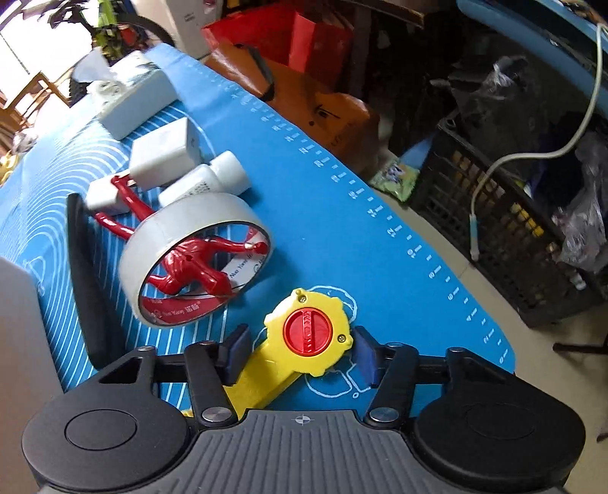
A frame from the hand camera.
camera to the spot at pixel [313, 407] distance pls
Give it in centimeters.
~15.8 cm

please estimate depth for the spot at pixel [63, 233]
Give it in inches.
~9.0 in

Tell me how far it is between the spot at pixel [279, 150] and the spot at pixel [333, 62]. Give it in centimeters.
~61.0 cm

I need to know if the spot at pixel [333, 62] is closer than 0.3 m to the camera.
no

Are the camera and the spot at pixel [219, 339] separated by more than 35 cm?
no

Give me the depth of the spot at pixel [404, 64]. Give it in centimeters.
~54.3 cm

